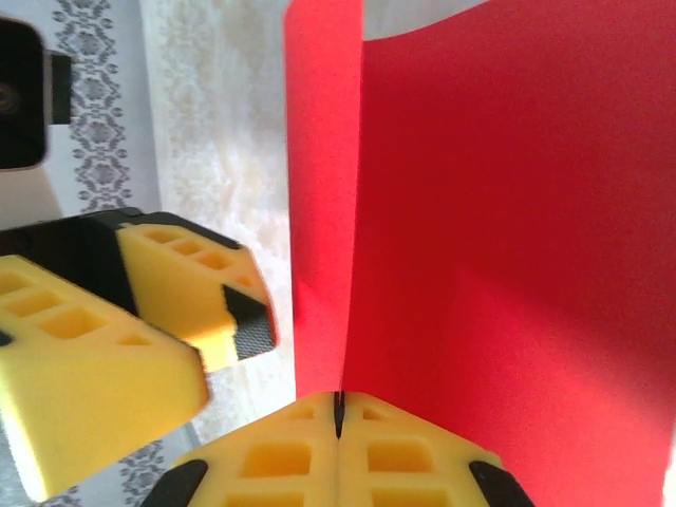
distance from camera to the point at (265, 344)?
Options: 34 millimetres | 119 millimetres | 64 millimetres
119 millimetres
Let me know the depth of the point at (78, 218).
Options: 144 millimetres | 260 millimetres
144 millimetres
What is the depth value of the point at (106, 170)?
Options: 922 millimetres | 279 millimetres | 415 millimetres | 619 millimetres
619 millimetres
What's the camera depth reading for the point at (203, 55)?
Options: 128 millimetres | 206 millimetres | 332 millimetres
332 millimetres
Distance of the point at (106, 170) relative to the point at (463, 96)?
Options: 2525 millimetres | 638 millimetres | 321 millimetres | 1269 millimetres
638 millimetres
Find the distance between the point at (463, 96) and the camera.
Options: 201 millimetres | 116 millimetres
116 millimetres
